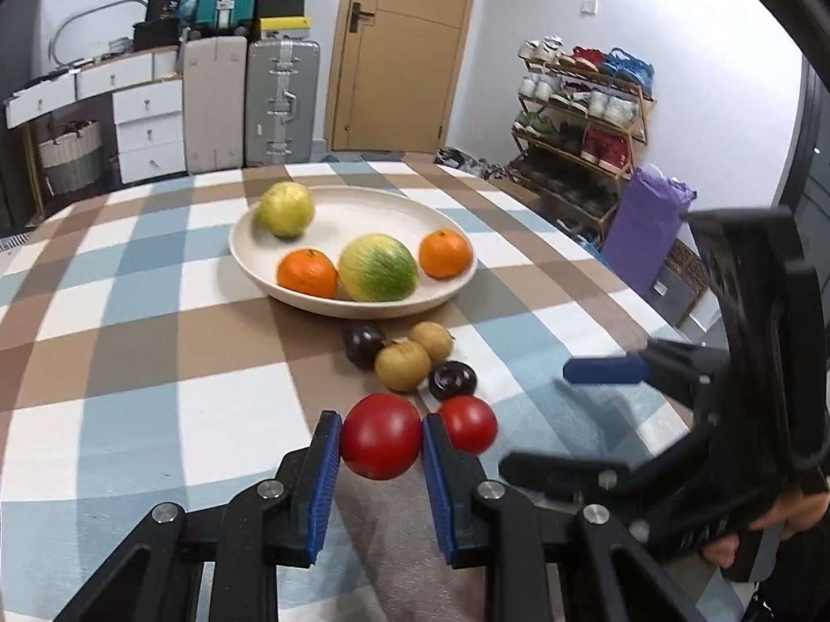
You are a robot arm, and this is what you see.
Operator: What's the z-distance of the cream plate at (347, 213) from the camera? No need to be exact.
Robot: Estimated at 0.37 m.
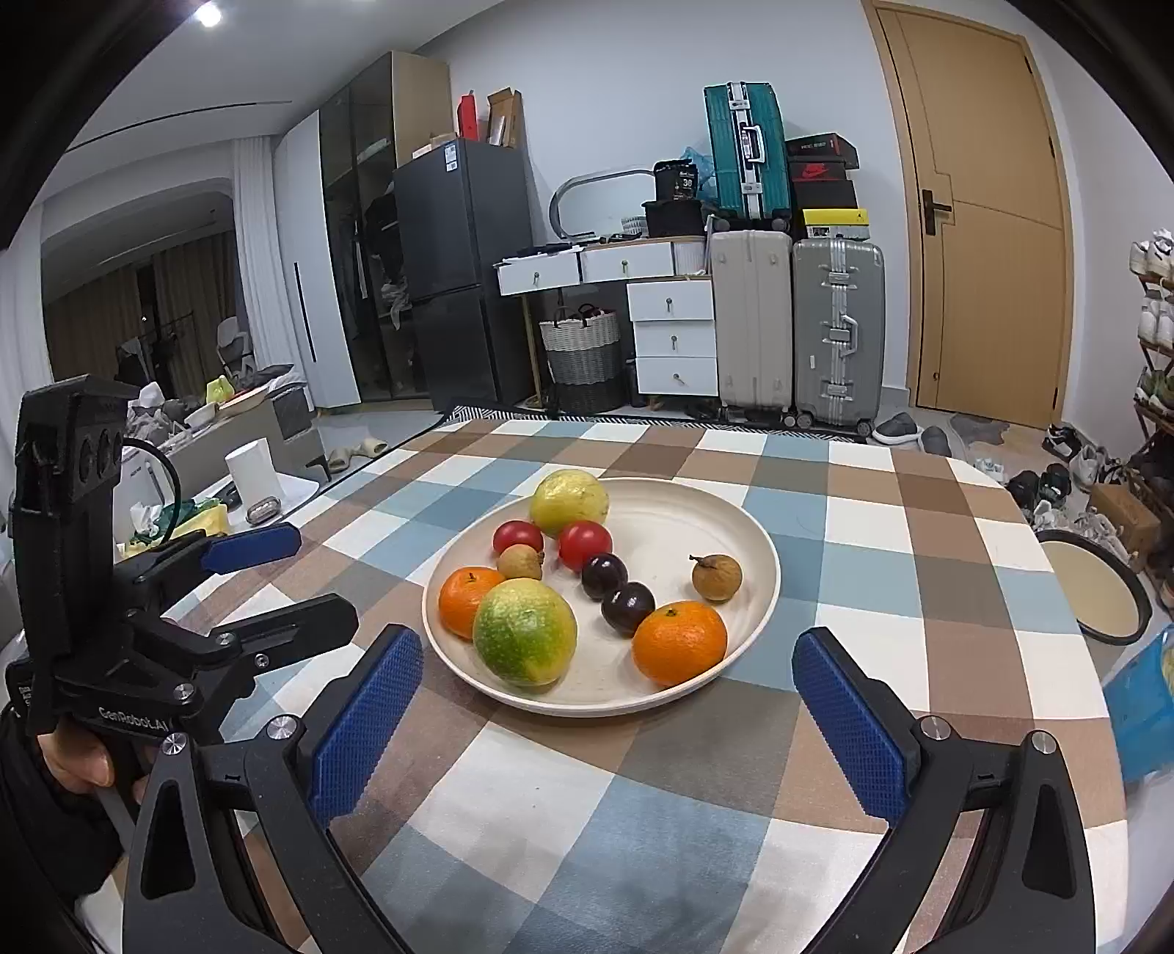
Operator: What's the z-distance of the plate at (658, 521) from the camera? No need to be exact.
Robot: Estimated at 0.33 m.
